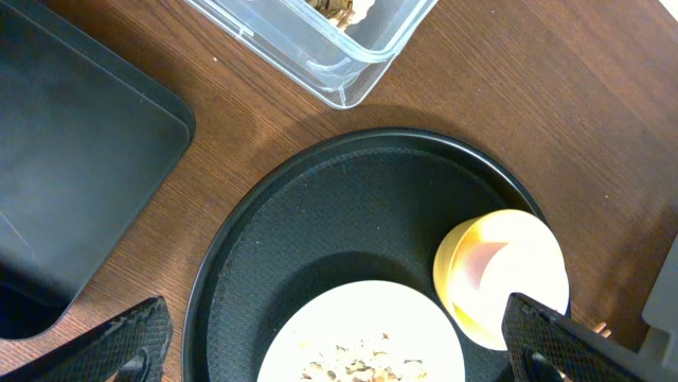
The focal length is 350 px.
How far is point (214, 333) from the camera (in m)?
0.28
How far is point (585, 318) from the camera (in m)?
0.38
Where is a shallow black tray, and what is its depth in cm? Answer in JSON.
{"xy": [64, 170], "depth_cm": 25.4}
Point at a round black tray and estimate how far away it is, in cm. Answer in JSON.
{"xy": [339, 202], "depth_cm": 30.7}
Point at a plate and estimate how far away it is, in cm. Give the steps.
Position in the image: (360, 340)
Edge pixels: (280, 331), (455, 331)
Span in pixels = 455 - 280 = 175 px
Actual span ~ 15.6 cm
Distance from the camera = focal length * actual span / span in pixels = 350 * 15.6 / 175 = 31.2 cm
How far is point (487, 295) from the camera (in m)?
0.24
